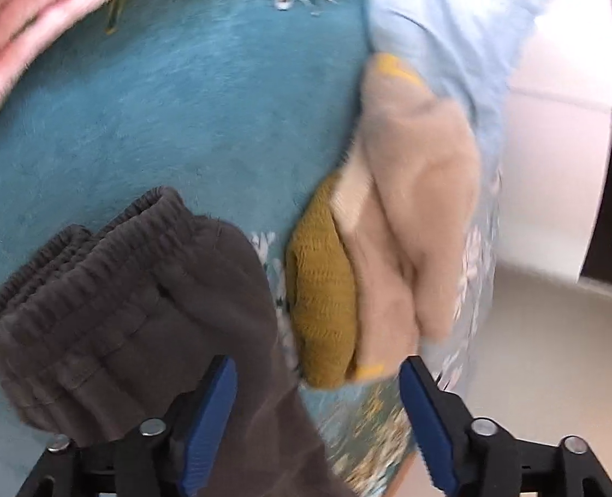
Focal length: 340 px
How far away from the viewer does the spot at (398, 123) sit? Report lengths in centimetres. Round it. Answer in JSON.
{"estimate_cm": 28}

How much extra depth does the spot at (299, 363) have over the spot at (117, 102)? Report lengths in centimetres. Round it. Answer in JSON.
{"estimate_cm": 15}

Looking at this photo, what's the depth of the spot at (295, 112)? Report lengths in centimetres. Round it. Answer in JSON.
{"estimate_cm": 31}

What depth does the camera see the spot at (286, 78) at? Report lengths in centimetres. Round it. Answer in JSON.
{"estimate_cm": 29}

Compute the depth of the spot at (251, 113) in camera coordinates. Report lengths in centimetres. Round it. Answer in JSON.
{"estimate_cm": 27}

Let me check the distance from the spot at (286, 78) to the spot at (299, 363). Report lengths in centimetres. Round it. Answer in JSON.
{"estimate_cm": 28}

